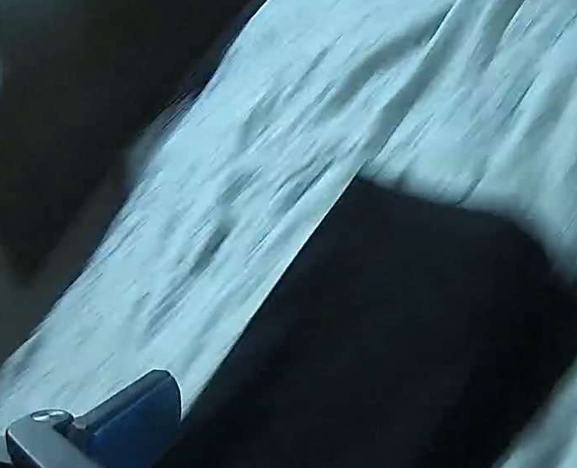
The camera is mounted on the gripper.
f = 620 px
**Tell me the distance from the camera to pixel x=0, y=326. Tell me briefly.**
Somewhere near 1.564 m.

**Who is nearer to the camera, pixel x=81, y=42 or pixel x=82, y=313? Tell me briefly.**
Pixel x=82, y=313, by the look of it.

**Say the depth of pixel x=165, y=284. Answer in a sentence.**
I'd say 0.388 m.

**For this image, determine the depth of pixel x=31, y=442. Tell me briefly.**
0.081 m or so.

